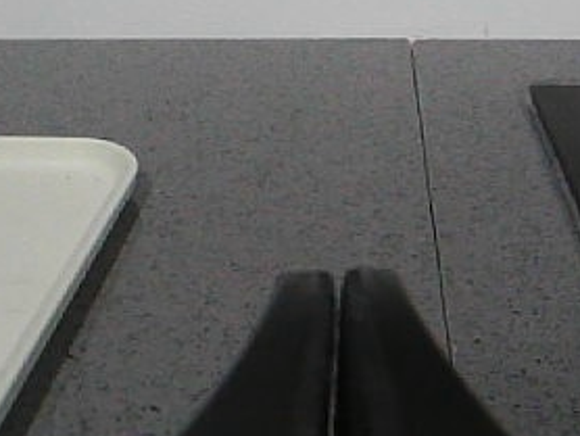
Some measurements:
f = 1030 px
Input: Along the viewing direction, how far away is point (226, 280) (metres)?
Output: 0.390
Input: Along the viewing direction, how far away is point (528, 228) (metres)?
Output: 0.420
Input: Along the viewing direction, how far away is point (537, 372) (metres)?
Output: 0.332
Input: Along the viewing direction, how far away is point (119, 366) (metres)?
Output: 0.343
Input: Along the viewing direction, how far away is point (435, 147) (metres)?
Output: 0.506
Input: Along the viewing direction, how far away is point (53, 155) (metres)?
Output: 0.485
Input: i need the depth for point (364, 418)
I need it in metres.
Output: 0.089
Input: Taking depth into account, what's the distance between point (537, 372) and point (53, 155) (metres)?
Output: 0.254
